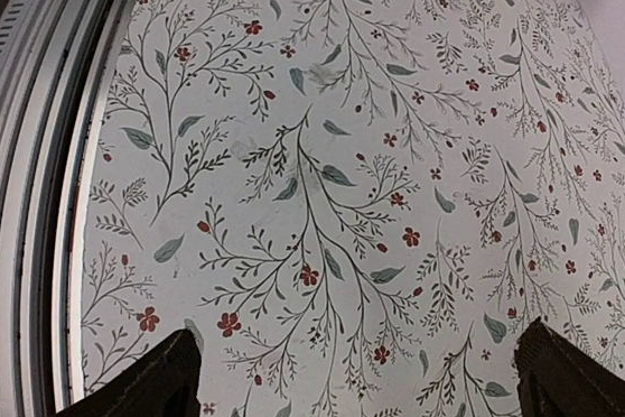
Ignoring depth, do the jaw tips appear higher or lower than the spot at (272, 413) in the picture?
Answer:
The jaw tips are higher in the picture.
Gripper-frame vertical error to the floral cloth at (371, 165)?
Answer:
Move the gripper 6.5 centimetres down.
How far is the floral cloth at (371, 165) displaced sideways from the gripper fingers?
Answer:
Roughly 1.5 centimetres right.
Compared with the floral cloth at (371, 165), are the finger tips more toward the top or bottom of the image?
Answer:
The finger tips are nearer the bottom of the image than the floral cloth at (371, 165).
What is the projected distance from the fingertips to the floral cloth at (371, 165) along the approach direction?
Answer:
Roughly 24.5 centimetres ahead of the tips.
